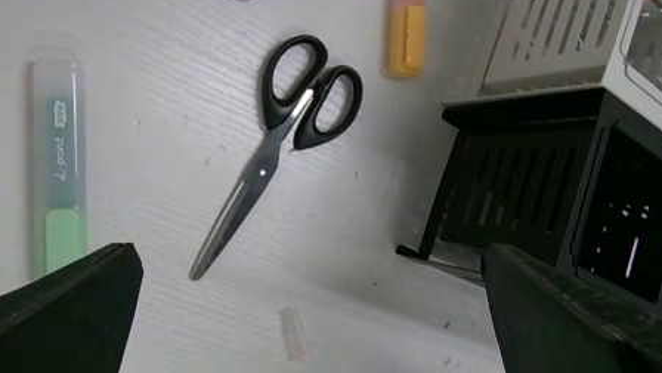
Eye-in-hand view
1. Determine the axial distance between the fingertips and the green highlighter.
That'd be 4.4 inches.
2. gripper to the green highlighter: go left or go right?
From what I can see, left.
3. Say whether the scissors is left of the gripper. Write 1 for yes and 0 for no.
1
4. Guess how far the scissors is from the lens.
Looks like 13.6 inches.
